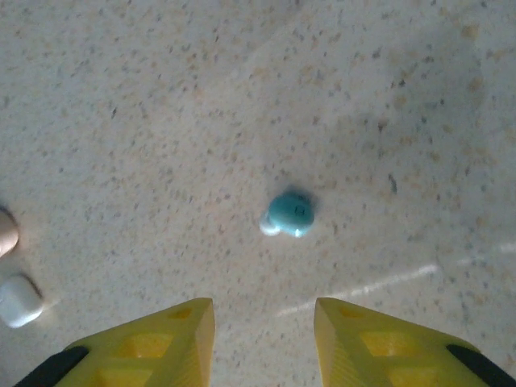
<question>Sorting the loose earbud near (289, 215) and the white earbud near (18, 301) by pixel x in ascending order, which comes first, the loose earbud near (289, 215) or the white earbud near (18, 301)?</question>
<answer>the white earbud</answer>
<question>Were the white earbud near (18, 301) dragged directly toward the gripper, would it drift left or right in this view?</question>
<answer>right</answer>
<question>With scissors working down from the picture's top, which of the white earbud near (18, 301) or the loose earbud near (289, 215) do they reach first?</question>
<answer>the loose earbud</answer>
